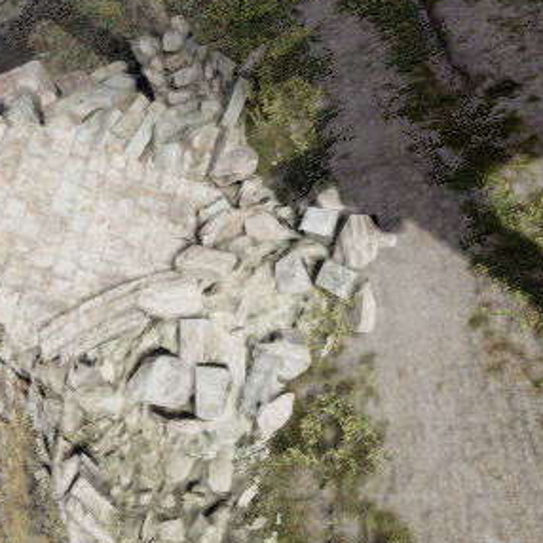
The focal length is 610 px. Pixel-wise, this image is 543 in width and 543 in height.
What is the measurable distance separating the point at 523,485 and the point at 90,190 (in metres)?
4.07

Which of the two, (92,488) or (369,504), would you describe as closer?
(369,504)

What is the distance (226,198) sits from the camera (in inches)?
238

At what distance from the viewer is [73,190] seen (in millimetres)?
5472

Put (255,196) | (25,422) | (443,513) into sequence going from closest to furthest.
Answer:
(443,513) → (25,422) → (255,196)

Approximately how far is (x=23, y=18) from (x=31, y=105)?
4.77 metres

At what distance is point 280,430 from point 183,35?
4171mm

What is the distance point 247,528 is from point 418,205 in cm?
278

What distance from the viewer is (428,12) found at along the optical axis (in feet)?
22.2

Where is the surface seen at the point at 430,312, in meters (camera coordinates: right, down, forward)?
(1.24, 0.29, 4.75)

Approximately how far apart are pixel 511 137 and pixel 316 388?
9.30ft

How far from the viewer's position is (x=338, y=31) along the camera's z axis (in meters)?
7.13

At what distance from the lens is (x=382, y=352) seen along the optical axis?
4.72 metres

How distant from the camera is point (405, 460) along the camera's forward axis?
4275 mm

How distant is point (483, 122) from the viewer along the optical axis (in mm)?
5575

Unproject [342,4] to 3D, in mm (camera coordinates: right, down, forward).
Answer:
(915, -3440, 7286)

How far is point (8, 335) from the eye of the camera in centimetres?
506

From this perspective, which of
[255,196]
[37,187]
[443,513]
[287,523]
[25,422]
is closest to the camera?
[443,513]

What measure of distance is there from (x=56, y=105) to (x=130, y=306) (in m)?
3.26

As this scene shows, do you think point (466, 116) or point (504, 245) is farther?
point (466, 116)

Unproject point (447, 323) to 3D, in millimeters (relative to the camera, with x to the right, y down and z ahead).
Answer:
(1342, 366, 4653)

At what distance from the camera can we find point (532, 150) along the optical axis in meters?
5.17

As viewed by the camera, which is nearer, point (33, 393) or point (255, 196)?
point (33, 393)
